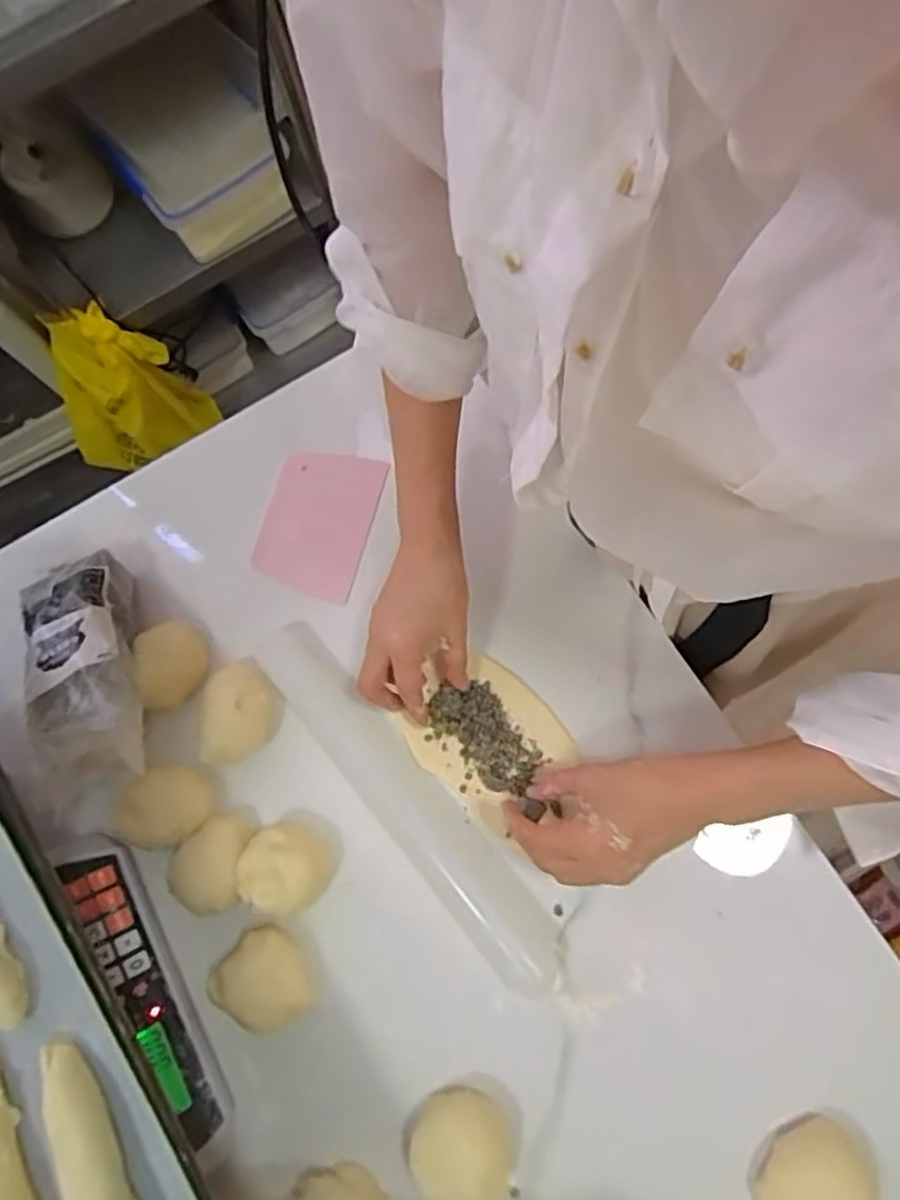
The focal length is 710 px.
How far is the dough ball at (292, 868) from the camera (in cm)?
50.5
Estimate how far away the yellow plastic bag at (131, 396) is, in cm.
119.1
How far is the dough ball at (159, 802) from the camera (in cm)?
52.5
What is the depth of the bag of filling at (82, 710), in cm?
51.8
